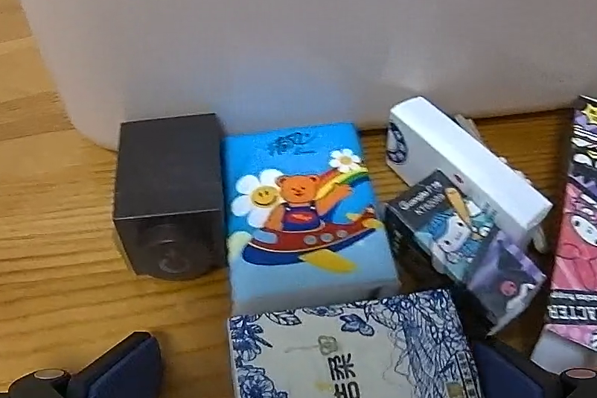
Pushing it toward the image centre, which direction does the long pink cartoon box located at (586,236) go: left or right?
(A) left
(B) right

(A)

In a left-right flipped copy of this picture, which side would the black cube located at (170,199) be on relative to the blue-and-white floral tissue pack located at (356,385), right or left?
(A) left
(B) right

(B)

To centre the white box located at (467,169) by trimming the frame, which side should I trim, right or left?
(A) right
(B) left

(B)

